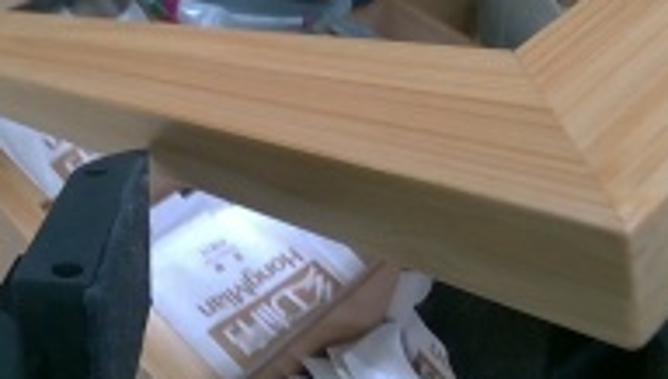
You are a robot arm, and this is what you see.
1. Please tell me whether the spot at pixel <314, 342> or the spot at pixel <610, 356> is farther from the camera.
the spot at pixel <314, 342>
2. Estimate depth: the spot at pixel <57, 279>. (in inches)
approximately 2.8 inches
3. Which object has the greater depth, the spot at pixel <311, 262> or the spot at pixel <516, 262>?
the spot at pixel <311, 262>
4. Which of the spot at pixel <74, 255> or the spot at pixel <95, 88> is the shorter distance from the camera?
the spot at pixel <74, 255>
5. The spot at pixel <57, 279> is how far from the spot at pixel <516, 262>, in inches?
approximately 1.7 inches
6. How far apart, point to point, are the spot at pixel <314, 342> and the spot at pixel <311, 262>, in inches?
approximately 1.5 inches
